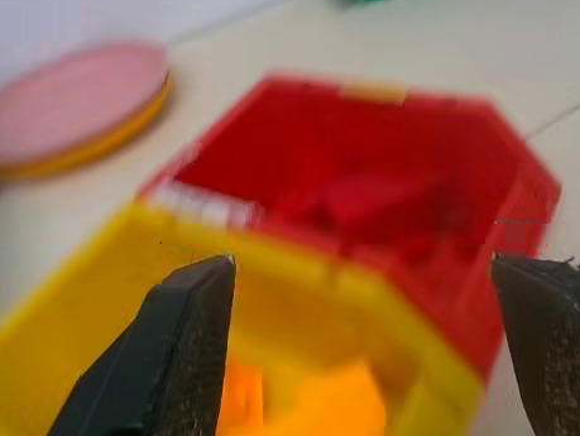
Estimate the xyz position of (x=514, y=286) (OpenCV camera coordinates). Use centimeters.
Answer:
(4.2, 1.3, 8.9)

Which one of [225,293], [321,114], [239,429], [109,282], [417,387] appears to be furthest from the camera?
[321,114]

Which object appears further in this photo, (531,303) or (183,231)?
(183,231)

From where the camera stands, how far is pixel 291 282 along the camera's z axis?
18.9 cm

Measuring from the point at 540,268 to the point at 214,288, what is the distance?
57mm

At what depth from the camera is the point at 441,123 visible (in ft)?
0.807

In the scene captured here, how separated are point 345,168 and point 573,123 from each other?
15.8 centimetres

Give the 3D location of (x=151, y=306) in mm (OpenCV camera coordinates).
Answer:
(-21, 14, 77)

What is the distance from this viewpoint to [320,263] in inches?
7.20

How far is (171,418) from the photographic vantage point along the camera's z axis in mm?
64

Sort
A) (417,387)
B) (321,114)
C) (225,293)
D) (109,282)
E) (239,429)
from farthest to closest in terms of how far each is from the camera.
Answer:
(321,114)
(109,282)
(239,429)
(417,387)
(225,293)

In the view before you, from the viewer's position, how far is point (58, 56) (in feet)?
1.854

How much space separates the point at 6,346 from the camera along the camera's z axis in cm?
20.7

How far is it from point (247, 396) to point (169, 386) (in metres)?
0.158

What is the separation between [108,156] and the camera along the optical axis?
0.453 m

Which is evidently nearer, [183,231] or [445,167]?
[183,231]

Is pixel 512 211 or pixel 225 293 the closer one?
pixel 225 293

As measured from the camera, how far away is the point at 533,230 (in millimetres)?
221

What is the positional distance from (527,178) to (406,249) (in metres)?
0.069

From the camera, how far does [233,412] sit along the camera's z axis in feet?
0.673

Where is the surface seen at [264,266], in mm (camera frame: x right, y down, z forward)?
(-10, 19, 196)

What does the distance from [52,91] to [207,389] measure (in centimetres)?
53.6
